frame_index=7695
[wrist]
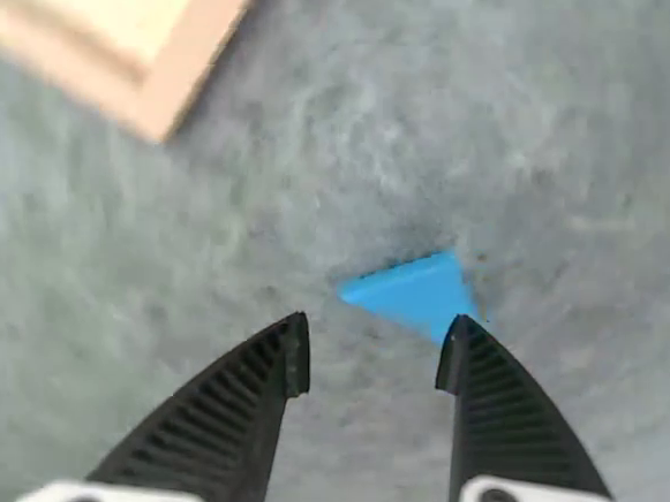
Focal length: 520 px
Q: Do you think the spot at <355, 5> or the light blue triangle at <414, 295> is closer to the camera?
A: The spot at <355, 5>.
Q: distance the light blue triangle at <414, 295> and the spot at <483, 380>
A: Roughly 4.4 cm.
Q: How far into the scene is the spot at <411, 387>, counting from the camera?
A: Roughly 16.9 cm.
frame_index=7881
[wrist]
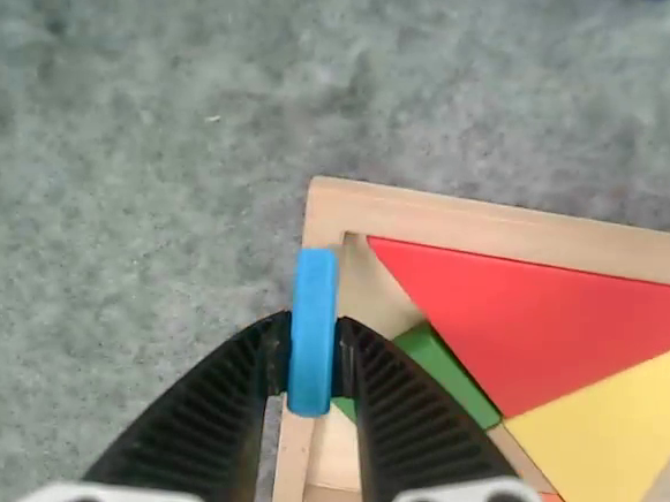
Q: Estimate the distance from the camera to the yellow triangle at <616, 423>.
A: Roughly 14.2 cm.
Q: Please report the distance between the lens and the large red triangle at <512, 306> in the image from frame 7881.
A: Roughly 12.7 cm.
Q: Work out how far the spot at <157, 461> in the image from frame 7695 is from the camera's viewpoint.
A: Roughly 8.3 cm.
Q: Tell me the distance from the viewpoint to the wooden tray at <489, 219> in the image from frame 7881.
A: Roughly 11.7 cm.
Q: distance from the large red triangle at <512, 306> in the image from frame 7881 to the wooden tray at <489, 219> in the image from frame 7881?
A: Roughly 2.5 cm.
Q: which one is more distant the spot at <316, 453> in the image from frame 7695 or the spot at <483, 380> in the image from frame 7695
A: The spot at <316, 453> in the image from frame 7695.
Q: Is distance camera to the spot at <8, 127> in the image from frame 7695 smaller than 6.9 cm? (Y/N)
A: N.
